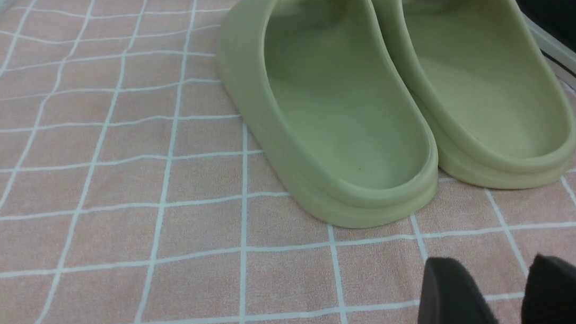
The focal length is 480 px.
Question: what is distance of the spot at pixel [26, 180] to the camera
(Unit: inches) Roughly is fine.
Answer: 14

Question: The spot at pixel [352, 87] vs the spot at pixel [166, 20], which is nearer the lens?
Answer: spot at pixel [352, 87]

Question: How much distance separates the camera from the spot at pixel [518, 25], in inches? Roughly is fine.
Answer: 15

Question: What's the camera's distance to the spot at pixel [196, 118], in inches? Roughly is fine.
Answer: 15

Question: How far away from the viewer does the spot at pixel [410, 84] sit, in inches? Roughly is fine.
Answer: 13

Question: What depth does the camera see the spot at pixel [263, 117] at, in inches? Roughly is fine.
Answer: 12

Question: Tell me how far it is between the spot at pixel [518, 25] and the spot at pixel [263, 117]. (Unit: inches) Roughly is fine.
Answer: 9

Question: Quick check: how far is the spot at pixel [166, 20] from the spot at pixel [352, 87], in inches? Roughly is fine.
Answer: 10

